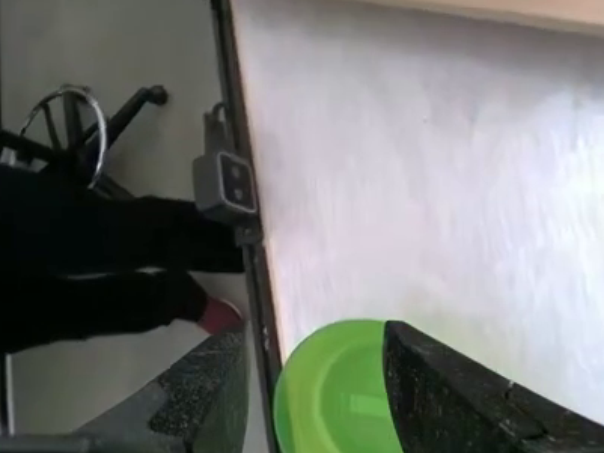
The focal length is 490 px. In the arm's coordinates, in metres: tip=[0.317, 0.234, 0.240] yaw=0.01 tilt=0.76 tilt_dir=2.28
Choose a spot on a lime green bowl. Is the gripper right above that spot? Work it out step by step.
Lime green bowl: at (338, 441)
Spot straight below the gripper: (486, 350)
Error right in the picture ≈ -0.101 m
Error up in the picture ≈ -0.064 m
Picture right, in the arm's axes = (cos(yaw), sin(yaw)) = (cos(0.01), sin(0.01)) = (1.000, 0.010)
Picture up, in the arm's axes = (-sin(yaw), cos(yaw)) = (-0.010, 1.000)
Move = error right × picture right + error up × picture up = -0.101 × (1.000, 0.010) + (-0.064) × (-0.010, 1.000) = (-0.100, -0.065) m
New position = tip + move = (0.317, 0.234) + (-0.100, -0.065) = (0.217, 0.169) m
Distance to move = √((-0.100)² + (-0.065)²) = 0.119 m
Lined up (within 0.02 m)? 0.119 ≥ 0.02, so no
